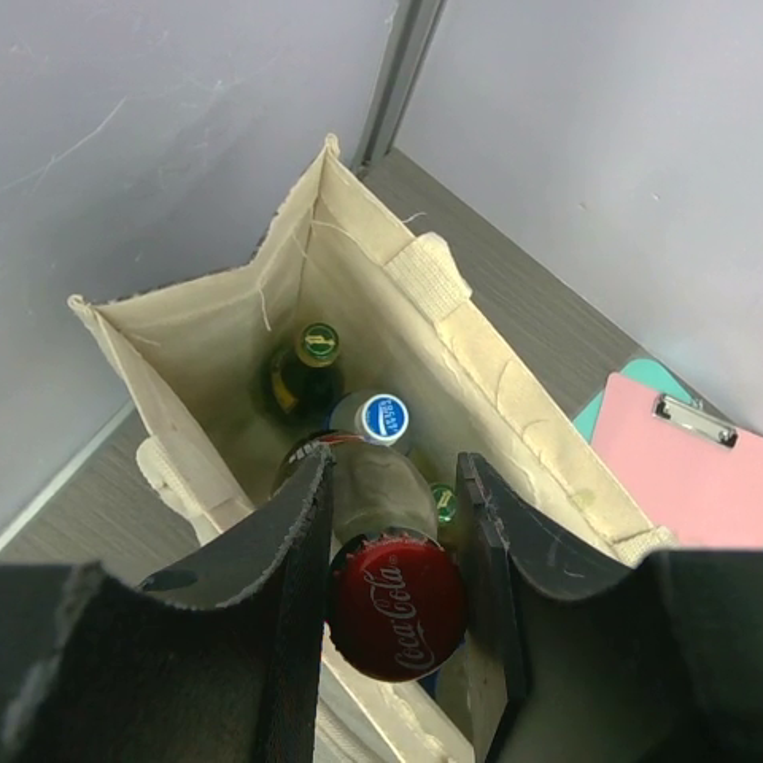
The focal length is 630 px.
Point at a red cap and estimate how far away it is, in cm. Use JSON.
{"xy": [399, 611], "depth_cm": 11.6}
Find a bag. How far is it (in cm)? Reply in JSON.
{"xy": [339, 261], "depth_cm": 35.6}
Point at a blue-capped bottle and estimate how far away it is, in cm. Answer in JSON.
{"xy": [374, 414], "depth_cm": 38.1}
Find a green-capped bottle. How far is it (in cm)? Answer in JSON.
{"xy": [304, 380], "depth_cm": 44.2}
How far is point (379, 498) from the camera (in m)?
0.14
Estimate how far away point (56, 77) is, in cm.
25.3
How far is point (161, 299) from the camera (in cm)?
27.2
